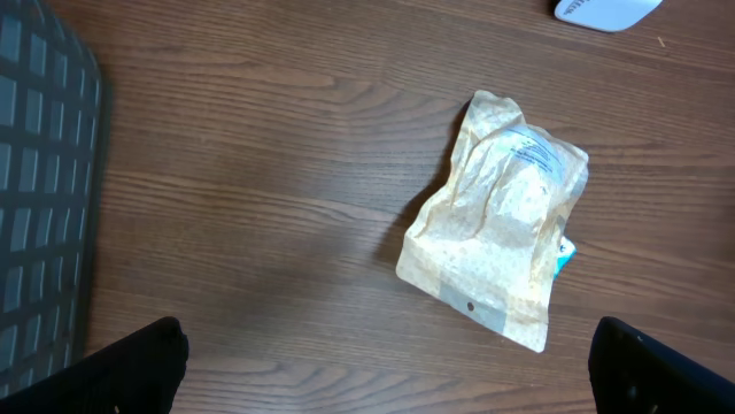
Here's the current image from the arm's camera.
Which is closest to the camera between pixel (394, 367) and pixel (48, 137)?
pixel (48, 137)
